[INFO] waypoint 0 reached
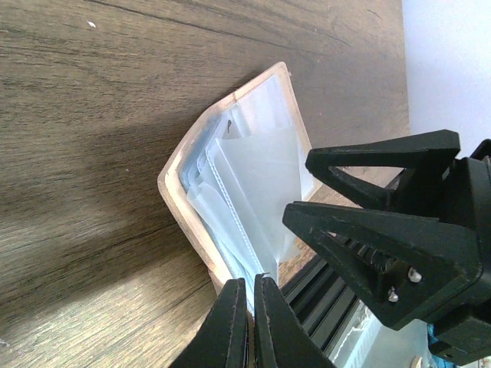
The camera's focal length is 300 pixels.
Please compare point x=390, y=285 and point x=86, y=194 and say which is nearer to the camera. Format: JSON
{"answer": "point x=86, y=194"}
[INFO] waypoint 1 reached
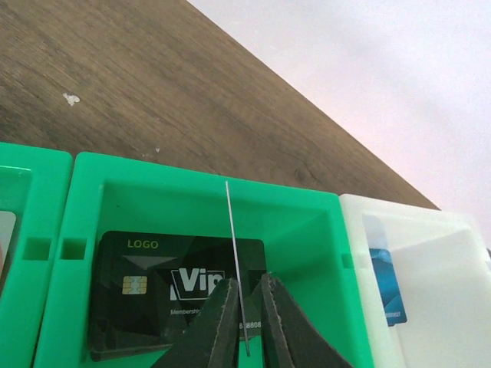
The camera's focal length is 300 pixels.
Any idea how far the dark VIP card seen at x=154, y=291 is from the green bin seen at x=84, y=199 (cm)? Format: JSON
{"answer_cm": 6.9}
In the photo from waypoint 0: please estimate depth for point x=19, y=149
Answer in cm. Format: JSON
{"answer_cm": 9.8}
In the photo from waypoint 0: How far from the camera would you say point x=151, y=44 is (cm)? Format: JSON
{"answer_cm": 13.8}
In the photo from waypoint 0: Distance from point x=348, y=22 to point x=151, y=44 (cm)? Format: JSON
{"answer_cm": 28.8}
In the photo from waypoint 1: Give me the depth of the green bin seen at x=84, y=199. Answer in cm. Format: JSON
{"answer_cm": 10.1}
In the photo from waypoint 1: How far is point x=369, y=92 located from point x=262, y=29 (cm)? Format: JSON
{"answer_cm": 11.9}
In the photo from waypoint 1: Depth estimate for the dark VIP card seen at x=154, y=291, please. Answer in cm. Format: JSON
{"answer_cm": 15.0}
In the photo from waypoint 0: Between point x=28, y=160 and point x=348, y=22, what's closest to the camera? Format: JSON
{"answer": "point x=28, y=160"}
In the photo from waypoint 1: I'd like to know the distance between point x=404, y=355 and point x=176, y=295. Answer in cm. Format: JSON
{"answer_cm": 18.2}
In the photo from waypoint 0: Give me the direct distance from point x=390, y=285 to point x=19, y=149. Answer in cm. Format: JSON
{"answer_cm": 16.2}
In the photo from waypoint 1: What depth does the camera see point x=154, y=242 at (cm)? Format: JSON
{"answer_cm": 16.0}
